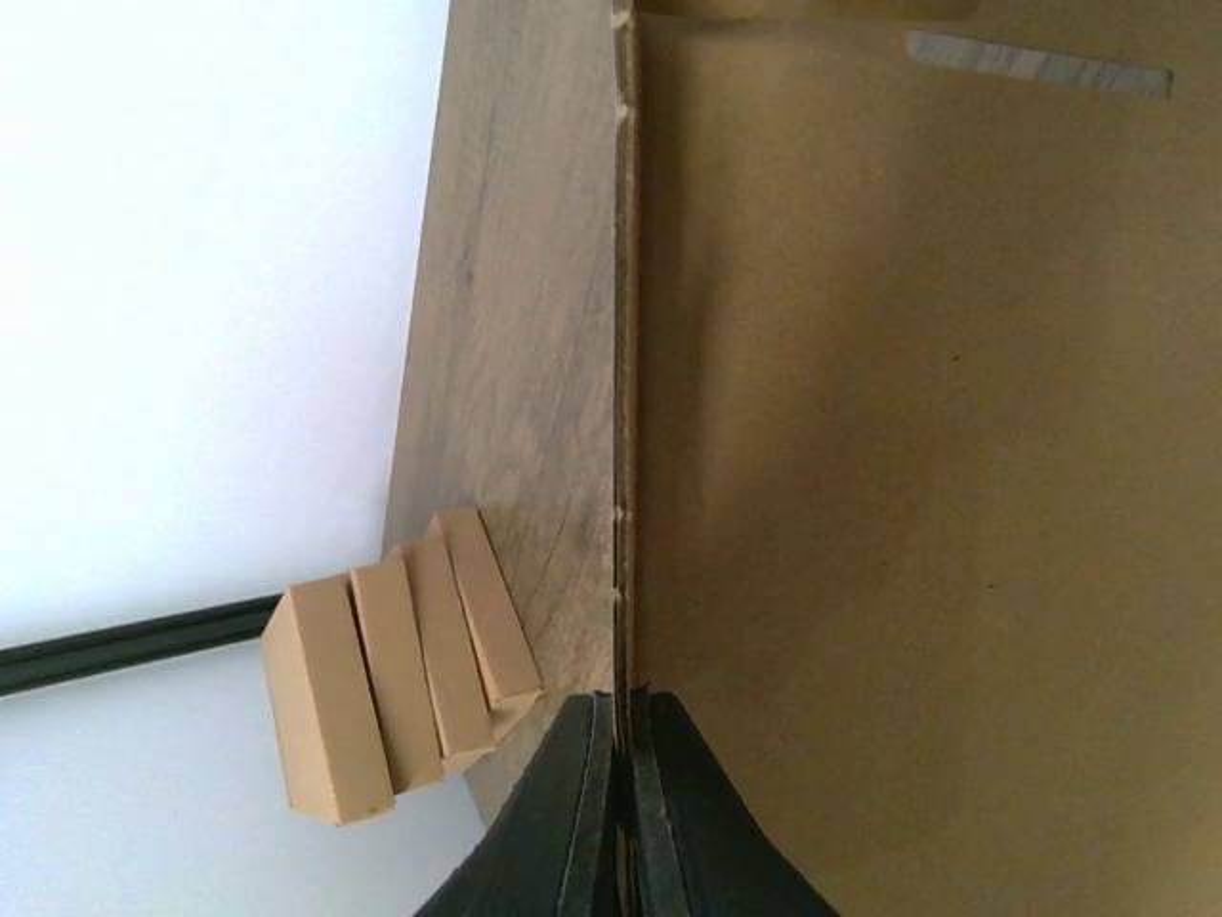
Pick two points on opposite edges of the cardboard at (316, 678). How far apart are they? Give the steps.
Physical span ≈ 12.8 cm
Edge pixels: (297, 587), (346, 822)
Span in the image = √((346 − 297)² + (822 − 587)²) = 240 px
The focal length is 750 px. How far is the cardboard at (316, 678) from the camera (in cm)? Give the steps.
Depth = focal length × physical span / span in the image = 750 × 12.8 / 240 = 40.0 cm
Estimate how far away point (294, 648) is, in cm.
42.5
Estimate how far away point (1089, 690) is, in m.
0.12
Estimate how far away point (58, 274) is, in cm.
47.5
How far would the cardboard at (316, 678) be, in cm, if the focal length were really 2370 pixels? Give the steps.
Depth = focal length × physical span / span in the image = 2370 × 12.8 / 240 = 126.4 cm
